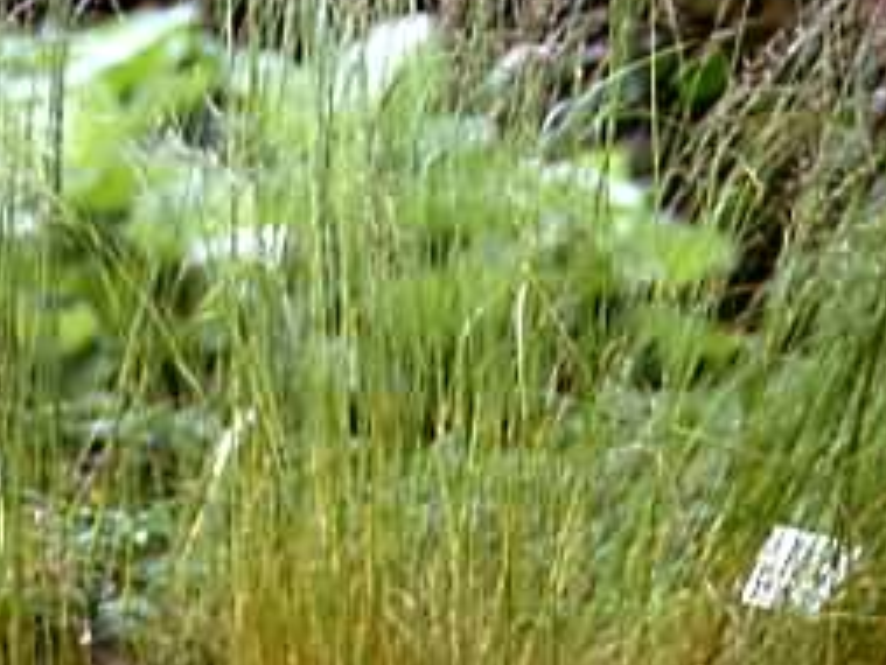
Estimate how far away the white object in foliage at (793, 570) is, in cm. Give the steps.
Endpoints: (809, 530), (774, 612)
True span ≈ 8.3 cm
Span in the image = √((809 − 774)² + (612 − 530)²) = 89 px
Focal length ≈ 2970 px
Depth = focal length × true span ÷ span in the image = 2970 × 8.3 ÷ 89 = 277.0 cm
